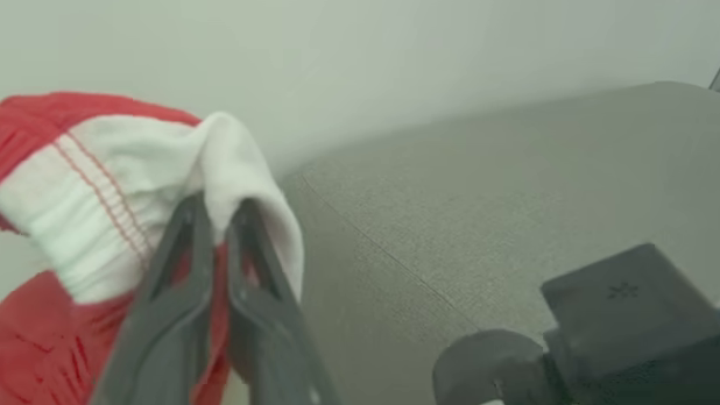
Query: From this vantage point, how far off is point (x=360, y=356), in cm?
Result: 59.2
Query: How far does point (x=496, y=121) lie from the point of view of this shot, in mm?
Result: 886
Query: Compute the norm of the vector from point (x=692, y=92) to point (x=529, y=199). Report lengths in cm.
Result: 70.9
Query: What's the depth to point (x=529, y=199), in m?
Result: 0.686
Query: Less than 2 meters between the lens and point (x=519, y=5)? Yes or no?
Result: yes
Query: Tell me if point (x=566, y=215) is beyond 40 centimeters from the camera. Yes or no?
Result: yes
